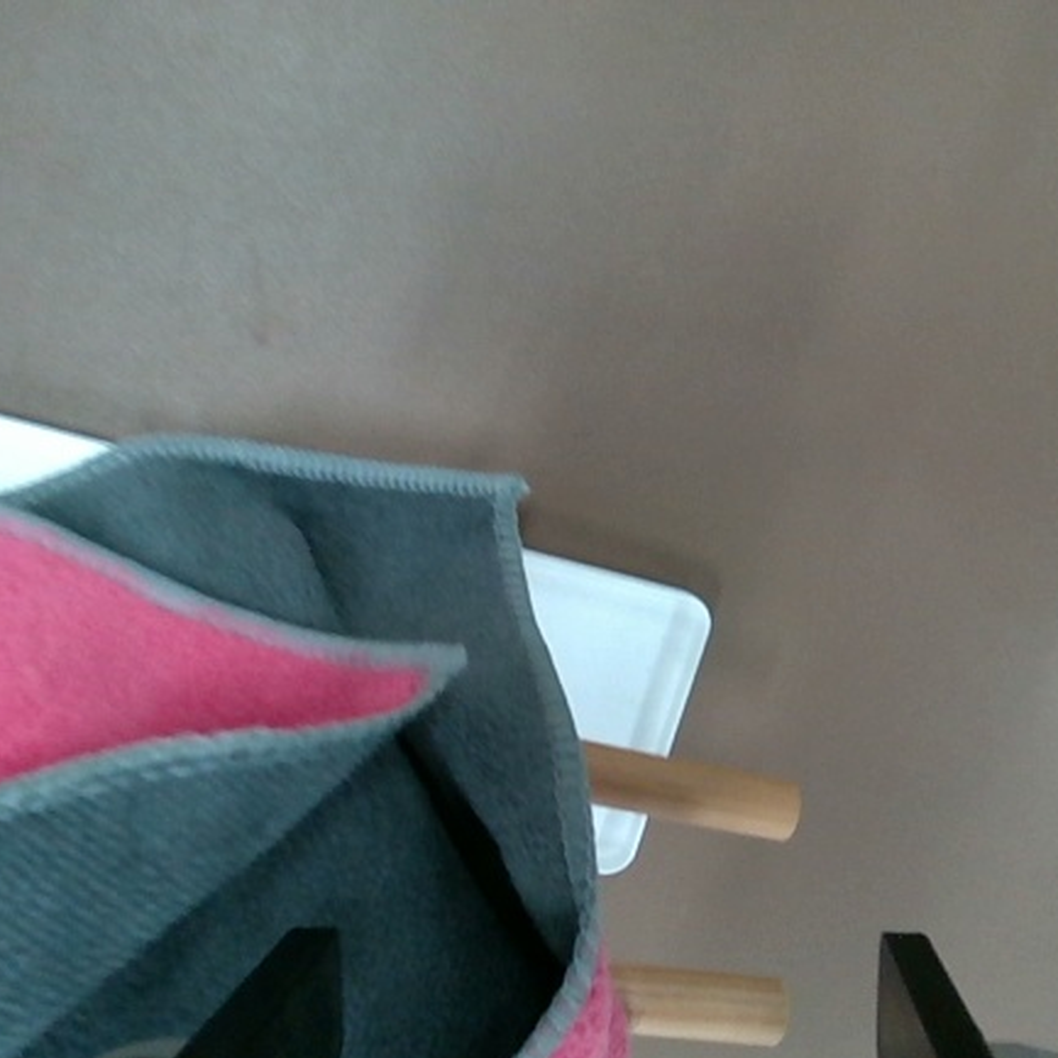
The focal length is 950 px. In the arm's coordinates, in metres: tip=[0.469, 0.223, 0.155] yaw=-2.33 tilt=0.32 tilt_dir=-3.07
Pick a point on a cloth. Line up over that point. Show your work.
Cloth: at (221, 695)
Going straight down, the gripper lands at: (612, 955)
Error right in the picture ≈ -0.062 m
Error up in the picture ≈ 0.045 m
Picture right, in the arm's axes = (cos(yaw), sin(yaw)) = (cos(-2.33), sin(-2.33)) = (-0.688, -0.725)
Picture up, in the arm's axes = (-sin(yaw), cos(yaw)) = (0.725, -0.688)
Move = error right · picture right + error up · picture up = -0.062 · (-0.688, -0.725) + 0.045 · (0.725, -0.688) = (0.075, 0.014) m
Goal = tip + move = (0.469, 0.223) + (0.075, 0.014) = (0.544, 0.237) m
Length of the move = √(0.075² + 0.014²) = 0.076 m
Lined up already (within 0.02 m)? 0.076 ≥ 0.02, so no
